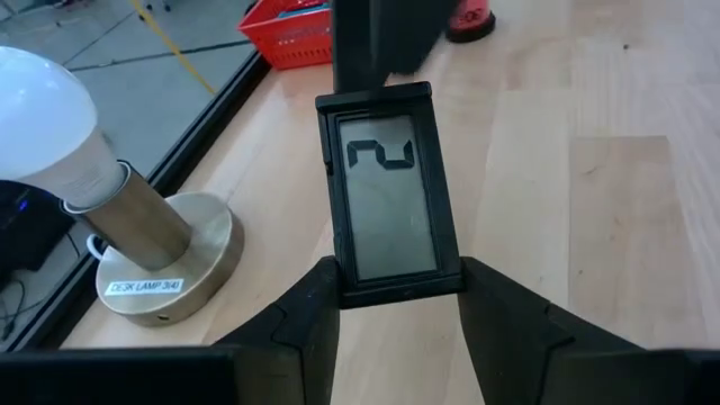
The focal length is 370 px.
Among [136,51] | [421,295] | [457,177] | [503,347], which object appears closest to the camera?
[503,347]

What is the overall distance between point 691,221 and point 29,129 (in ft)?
0.982

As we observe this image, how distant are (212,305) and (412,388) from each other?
0.446 ft

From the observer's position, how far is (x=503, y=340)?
0.243 feet

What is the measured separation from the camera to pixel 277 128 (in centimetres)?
33.4

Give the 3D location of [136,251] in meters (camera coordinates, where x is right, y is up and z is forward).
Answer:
(-0.136, -0.027, 0.218)

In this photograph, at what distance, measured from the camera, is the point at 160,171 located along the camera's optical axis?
32.0 cm

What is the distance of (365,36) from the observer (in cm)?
13.7

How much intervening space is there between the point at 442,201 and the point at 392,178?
16 mm

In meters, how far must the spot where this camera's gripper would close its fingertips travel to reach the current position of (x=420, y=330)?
0.083

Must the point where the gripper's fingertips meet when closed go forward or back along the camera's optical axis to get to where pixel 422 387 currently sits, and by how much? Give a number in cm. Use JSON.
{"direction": "forward", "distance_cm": 5.3}

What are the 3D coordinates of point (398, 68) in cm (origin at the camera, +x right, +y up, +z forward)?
(0.9, 3.5, 9.2)

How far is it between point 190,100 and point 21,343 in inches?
90.19

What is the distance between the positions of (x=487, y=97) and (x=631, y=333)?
0.182 m

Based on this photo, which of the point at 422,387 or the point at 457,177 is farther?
the point at 457,177

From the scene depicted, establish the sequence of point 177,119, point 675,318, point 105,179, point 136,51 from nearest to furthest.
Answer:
point 675,318 < point 105,179 < point 177,119 < point 136,51

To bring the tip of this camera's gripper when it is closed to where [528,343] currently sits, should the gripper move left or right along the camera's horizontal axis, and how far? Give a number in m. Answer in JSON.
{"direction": "right", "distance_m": 0.020}

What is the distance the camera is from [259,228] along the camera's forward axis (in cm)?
26.0

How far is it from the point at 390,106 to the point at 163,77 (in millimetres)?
3089

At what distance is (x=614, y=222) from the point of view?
0.596 ft

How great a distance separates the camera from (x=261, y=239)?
25.2 centimetres

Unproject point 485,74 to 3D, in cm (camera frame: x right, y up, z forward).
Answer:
(9.7, 10.5, 28.8)

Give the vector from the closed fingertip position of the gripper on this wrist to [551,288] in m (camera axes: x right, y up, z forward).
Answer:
(0.079, -0.020, 0.062)

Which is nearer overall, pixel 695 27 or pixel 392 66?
pixel 392 66

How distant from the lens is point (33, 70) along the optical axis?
6.04 inches

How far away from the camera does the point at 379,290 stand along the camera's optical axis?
98 millimetres
